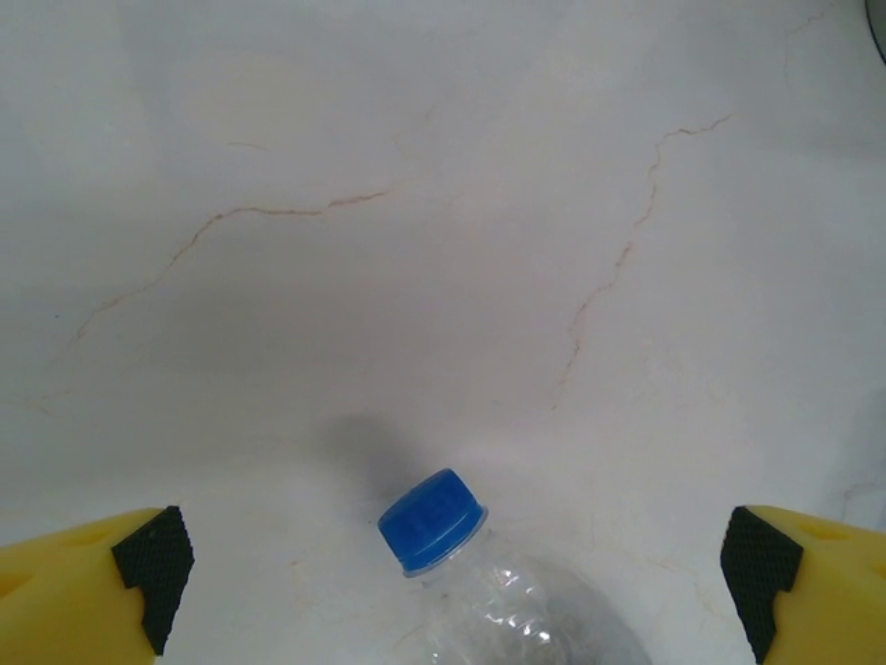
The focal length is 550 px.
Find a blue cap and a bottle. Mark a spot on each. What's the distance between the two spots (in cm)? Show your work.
Blue cap: at (435, 518), depth ≈ 15.9 cm
Bottle: at (500, 606), depth ≈ 19.7 cm
Offset across the image ≈ 5.1 cm
Depth offset = 19.7 - 15.9 = 3.8 cm
Distance = √(offset across the image² + depth offset²) = √(5.1² + 3.8²) = 6.4 cm
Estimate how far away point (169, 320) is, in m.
0.189
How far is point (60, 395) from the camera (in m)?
0.171
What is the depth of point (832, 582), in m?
0.068
